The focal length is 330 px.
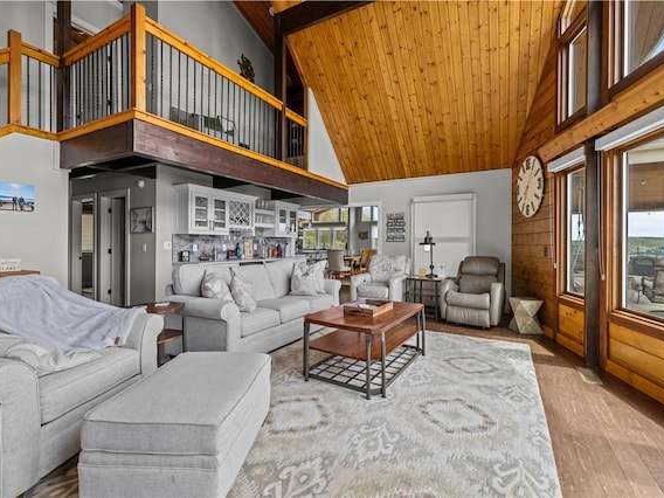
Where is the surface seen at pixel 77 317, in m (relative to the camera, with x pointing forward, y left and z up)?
(2.31, 1.74, -0.47)

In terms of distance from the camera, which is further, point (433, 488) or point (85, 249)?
point (85, 249)

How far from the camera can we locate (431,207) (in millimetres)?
6231

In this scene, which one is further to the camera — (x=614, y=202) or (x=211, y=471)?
(x=614, y=202)

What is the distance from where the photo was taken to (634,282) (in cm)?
280

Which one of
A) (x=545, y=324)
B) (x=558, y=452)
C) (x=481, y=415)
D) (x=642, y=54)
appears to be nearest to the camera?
(x=558, y=452)

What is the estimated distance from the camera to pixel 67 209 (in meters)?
3.69

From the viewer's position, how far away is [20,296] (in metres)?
2.18

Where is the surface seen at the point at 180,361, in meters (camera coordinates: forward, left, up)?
(2.00, 0.90, -0.67)

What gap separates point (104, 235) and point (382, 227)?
192 inches

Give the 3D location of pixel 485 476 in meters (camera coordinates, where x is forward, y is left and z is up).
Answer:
(1.61, -0.76, -1.12)

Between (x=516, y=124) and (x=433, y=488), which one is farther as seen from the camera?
(x=516, y=124)

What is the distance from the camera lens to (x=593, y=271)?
3.06 m

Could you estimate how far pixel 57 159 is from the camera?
3.52m

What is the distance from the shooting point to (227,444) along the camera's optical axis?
4.69ft

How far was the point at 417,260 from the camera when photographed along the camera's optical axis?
20.9ft

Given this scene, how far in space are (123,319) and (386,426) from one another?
1867mm

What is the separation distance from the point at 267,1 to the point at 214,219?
13.4ft

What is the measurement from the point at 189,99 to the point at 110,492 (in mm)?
5321

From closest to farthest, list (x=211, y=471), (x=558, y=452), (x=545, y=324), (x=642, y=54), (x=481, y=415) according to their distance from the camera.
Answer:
(x=211, y=471)
(x=558, y=452)
(x=481, y=415)
(x=642, y=54)
(x=545, y=324)

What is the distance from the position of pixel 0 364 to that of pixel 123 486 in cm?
72

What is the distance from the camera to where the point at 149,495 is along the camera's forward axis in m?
1.39

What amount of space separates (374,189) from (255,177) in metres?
3.26
